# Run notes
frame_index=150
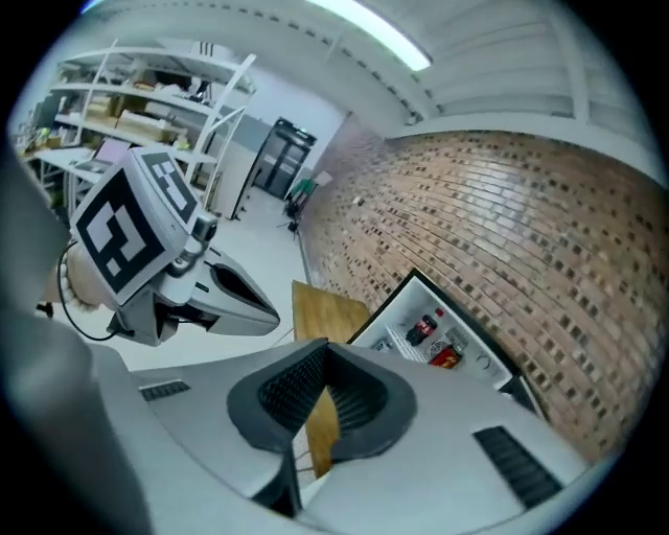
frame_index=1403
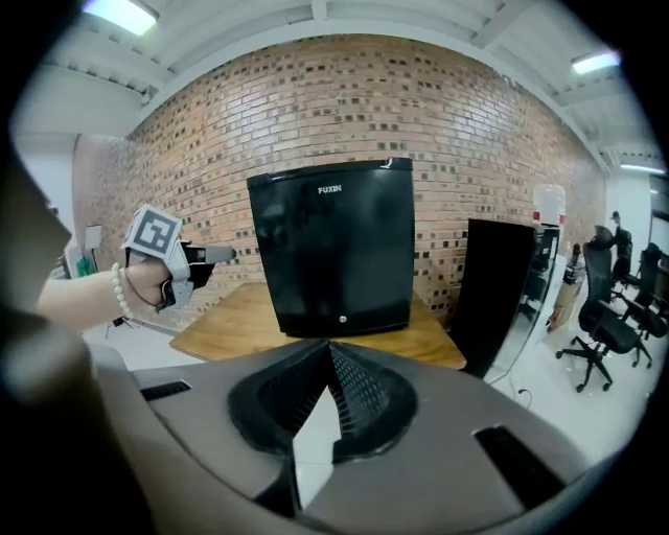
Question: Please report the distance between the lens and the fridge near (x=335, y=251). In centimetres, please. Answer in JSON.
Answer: {"answer_cm": 39}

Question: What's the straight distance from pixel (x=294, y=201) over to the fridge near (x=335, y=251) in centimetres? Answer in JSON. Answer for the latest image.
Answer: {"answer_cm": 16}

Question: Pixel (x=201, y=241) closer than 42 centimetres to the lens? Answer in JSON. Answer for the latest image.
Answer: {"answer": false}

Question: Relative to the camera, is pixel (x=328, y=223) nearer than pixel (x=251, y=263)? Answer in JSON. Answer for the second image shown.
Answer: {"answer": true}

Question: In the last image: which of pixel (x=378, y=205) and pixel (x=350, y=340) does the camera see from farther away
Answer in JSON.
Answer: {"answer": "pixel (x=350, y=340)"}

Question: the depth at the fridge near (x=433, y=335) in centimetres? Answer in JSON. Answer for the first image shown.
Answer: {"answer_cm": 51}

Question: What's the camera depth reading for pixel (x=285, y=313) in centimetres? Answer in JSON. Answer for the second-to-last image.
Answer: {"answer_cm": 171}

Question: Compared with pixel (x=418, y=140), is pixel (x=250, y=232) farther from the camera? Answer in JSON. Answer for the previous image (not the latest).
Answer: {"answer": true}

